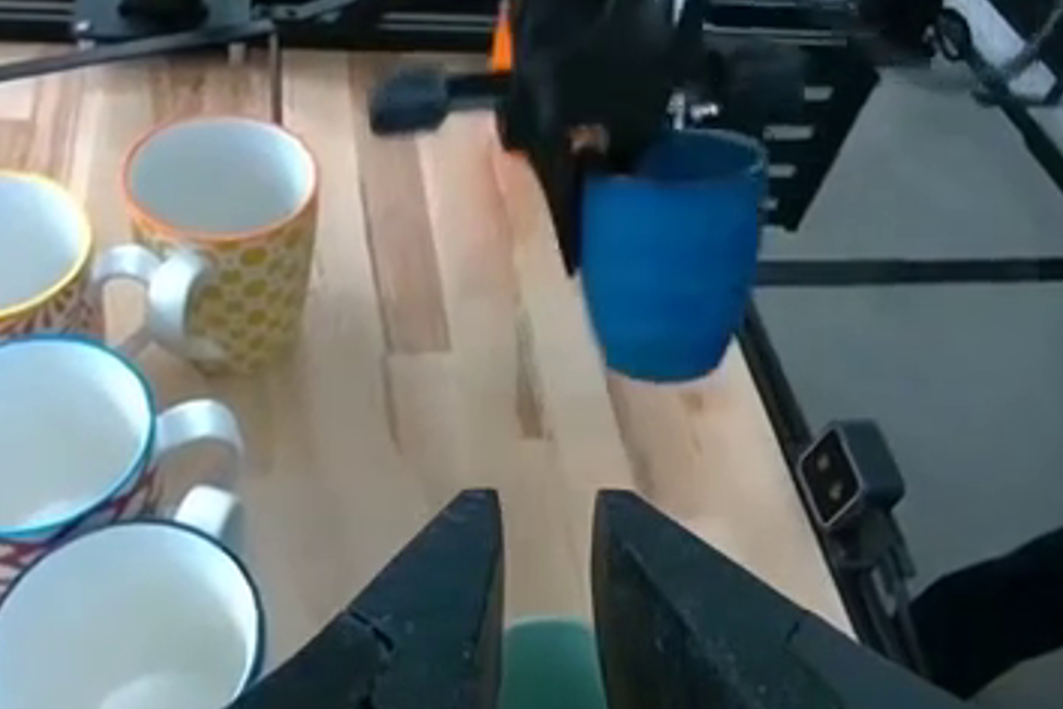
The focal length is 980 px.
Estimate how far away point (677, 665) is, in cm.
7.7
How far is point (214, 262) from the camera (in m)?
0.413
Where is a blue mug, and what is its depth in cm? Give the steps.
Position in the image: (668, 253)
Edge pixels: (674, 130), (674, 383)
Apparent size = 383 − 130 = 253 px
Real size ≈ 11.8 cm
Distance = focal length × real size ÷ apparent size = 980 × 11.8 ÷ 253 = 45.7 cm
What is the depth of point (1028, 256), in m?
2.144
